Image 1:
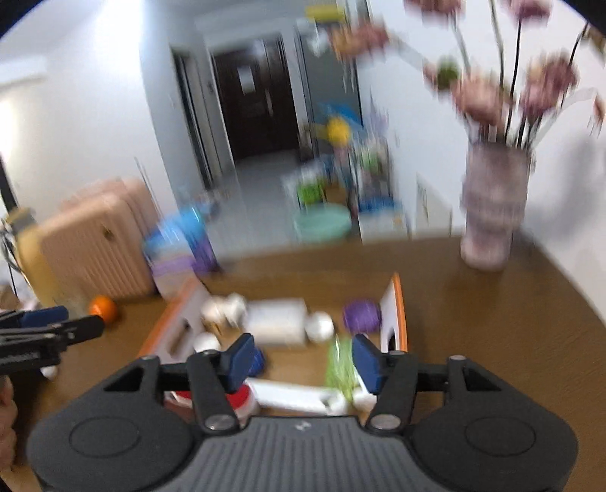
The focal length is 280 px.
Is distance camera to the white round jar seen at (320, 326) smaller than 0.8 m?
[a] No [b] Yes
b

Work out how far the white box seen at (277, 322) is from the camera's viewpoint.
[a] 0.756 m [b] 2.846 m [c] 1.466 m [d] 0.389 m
d

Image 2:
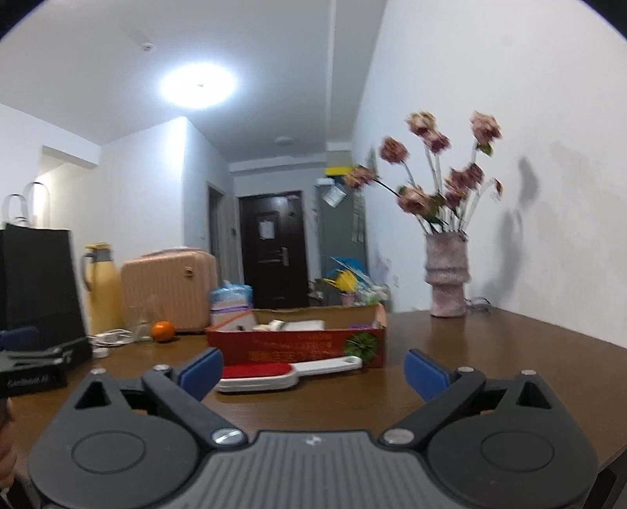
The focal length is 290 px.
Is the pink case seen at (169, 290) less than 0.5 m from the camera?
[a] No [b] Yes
a

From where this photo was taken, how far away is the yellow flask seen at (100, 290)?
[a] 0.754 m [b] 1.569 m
a

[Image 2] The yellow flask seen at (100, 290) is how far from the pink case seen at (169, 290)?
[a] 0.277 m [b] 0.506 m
a

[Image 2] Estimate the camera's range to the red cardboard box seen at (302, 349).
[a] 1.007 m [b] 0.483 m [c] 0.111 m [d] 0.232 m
b

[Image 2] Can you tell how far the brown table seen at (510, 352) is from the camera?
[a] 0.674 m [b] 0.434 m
b

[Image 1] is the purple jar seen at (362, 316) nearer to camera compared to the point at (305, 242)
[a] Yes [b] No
a

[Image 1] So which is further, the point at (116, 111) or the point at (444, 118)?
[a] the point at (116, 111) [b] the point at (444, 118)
a

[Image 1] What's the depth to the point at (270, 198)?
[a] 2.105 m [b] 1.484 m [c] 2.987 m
c

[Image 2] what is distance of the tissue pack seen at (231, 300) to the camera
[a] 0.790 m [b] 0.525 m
a

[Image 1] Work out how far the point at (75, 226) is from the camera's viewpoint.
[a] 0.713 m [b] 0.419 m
b

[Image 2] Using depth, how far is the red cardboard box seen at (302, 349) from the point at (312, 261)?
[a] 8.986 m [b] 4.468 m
b

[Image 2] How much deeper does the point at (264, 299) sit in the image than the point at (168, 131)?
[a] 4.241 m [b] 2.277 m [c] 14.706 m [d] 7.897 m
b

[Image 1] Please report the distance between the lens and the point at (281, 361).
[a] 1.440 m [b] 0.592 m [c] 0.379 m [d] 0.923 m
c

